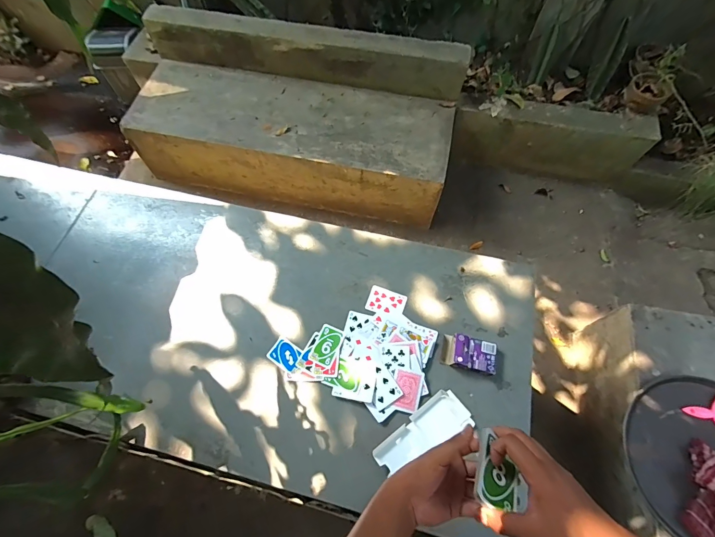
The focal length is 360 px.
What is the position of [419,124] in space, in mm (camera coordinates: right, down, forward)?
(249, -584, 1467)

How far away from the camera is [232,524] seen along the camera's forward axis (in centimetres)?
122.6

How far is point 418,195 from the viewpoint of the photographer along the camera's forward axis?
1.474 m

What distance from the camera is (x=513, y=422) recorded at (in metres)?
0.750

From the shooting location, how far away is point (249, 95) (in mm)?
1545

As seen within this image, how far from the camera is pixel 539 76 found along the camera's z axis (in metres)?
1.608

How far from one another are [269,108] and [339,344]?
1155 millimetres

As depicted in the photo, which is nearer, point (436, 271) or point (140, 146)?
point (436, 271)

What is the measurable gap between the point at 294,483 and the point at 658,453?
995mm

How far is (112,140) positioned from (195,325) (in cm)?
185.1

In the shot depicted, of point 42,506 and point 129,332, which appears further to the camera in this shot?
point 42,506

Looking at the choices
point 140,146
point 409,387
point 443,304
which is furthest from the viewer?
point 140,146

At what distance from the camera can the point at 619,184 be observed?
1.714m

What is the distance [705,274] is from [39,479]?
109.55 inches

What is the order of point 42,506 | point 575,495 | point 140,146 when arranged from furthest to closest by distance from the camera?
point 140,146, point 42,506, point 575,495

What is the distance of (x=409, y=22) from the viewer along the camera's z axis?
1.555m

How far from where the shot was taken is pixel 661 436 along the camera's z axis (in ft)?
3.340

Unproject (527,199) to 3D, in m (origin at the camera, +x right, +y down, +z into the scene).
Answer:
(0.823, -0.333, 1.760)

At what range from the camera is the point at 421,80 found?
146.2 centimetres

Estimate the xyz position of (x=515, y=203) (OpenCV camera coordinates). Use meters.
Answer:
(0.758, -0.310, 1.749)

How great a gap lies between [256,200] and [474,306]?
4.281 feet

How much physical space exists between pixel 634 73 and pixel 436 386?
5.134 feet

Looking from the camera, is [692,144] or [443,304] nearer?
[443,304]
